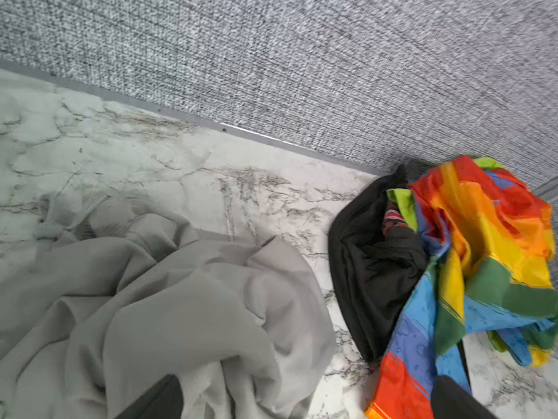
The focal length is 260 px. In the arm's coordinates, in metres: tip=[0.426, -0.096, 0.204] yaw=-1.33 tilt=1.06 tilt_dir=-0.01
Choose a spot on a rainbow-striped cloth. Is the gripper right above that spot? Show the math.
Rainbow-striped cloth: pixel (484, 288)
Going straight down, the gripper lands at: (238, 399)
Error right in the image ≈ 0.303 m
Error up in the image ≈ 0.119 m
Image right, in the arm's axes = (cos(yaw), sin(yaw)) = (cos(-1.33), sin(-1.33)) = (0.238, -0.971)
Image up, in the arm's axes = (-sin(yaw), cos(yaw)) = (0.971, 0.238)
Move = error right × image right + error up × image up = 0.303 × (0.238, -0.971) + 0.119 × (0.971, 0.238) = (0.188, -0.266) m
Goal = tip + move = (0.426, -0.096) + (0.188, -0.266) = (0.614, -0.362) m
Length of the move = √(0.188² + (-0.266)²) = 0.326 m
Lined up (within 0.02 m)? 0.326 ≥ 0.02, so no
